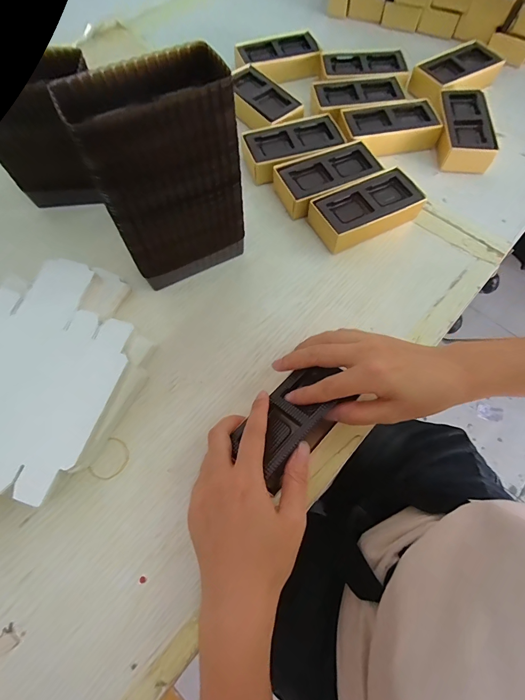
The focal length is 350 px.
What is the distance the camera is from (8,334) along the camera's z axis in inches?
12.43

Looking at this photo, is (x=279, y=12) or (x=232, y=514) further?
(x=279, y=12)

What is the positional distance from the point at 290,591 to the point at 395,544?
0.148 metres

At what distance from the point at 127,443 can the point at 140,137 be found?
241 mm

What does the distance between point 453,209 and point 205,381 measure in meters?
0.346

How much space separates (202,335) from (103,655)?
25.9 centimetres

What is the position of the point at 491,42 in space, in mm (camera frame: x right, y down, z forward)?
(338, -454, 510)

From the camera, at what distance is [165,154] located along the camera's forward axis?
250 mm

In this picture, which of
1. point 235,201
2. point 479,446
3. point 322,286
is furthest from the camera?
point 479,446

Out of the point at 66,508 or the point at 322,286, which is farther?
the point at 322,286

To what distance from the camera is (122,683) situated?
24.2cm

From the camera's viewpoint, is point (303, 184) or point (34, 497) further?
point (303, 184)

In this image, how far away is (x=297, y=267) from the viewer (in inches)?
15.02

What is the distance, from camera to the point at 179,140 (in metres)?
0.246

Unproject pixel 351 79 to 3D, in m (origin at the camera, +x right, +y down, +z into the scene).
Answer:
(0.118, -0.359, 0.457)

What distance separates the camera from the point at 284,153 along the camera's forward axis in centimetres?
41.4

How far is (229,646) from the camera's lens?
0.644ft

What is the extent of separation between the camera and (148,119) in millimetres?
223

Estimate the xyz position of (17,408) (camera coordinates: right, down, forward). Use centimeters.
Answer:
(-20.5, 4.9, 28.9)

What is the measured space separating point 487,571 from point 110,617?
0.271 metres

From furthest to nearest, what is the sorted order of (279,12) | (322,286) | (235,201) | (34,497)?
1. (279,12)
2. (322,286)
3. (235,201)
4. (34,497)

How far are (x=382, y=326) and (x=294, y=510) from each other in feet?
0.655

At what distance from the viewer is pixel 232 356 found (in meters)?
0.340
